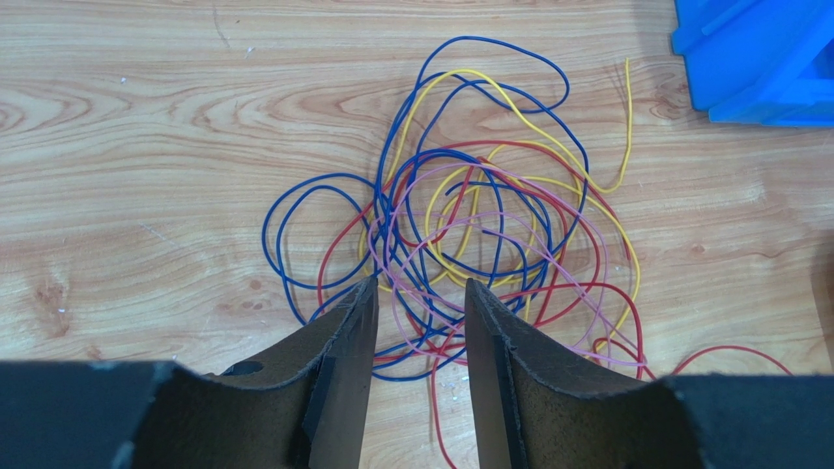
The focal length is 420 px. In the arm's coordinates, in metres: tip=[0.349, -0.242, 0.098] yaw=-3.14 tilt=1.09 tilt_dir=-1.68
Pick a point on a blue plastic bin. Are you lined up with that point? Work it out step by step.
Blue plastic bin: pixel (754, 44)
Going straight down, the gripper lands at: (389, 304)
Gap right in the picture ~ 0.201 m
Gap up in the picture ~ 0.152 m
Picture right, in the arm's axes = (cos(yaw), sin(yaw)) = (cos(-3.14), sin(-3.14)) = (-1.000, -0.002)
Picture up, in the arm's axes = (-sin(yaw), cos(yaw)) = (0.002, -1.000)
Move = gap right * picture right + gap up * picture up = 0.201 * (-1.000, -0.002) + 0.152 * (0.002, -1.000) = (-0.201, -0.152) m
New position = tip + move = (0.349, -0.242) + (-0.201, -0.152) = (0.148, -0.394) m
Distance to move = sqrt((-0.201)**2 + (-0.152)**2) = 0.252 m
Lined up (within 0.02 m)? 0.252 >= 0.02, so no
